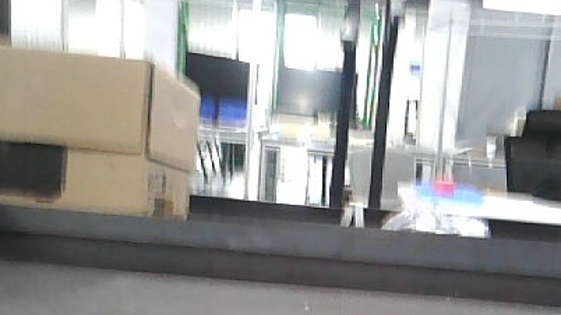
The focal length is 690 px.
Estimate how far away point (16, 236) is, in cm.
93.3
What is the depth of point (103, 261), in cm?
93.9
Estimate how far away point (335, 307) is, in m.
0.849
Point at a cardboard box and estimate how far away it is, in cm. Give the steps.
Pixel: (85, 102)
Opposite edges: (48, 143), (61, 54)
Size in pixels = sqrt((61 - 48)^2 + (143 - 54)^2) = 90 px
Physical size ≈ 12.1 cm
Depth = focal length * physical size / size in pixels = 690 * 12.1 / 90 = 92.8 cm
